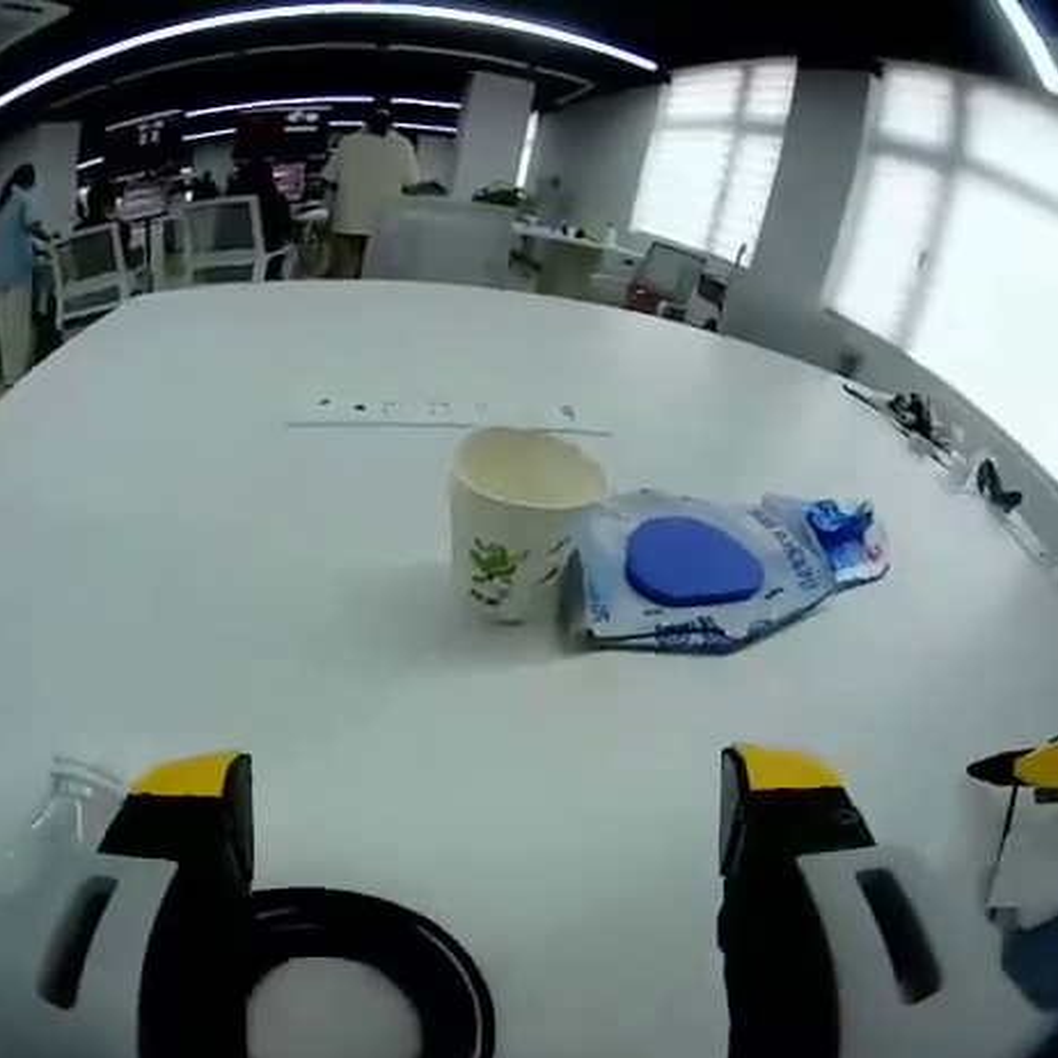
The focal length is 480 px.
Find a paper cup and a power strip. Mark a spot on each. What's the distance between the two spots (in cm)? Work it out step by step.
Paper cup: pixel (520, 482), depth ≈ 23.7 cm
Power strip: pixel (571, 417), depth ≈ 44.7 cm
Offset across the image ≈ 11.0 cm
Depth offset = 44.7 - 23.7 = 21.0 cm
Total distance = sqrt(offset across the image^2 + depth offset^2) = sqrt(11.0^2 + 21.0^2) = 23.7 cm
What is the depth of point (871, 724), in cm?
22.0
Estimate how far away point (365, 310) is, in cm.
64.5
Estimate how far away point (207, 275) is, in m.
1.898
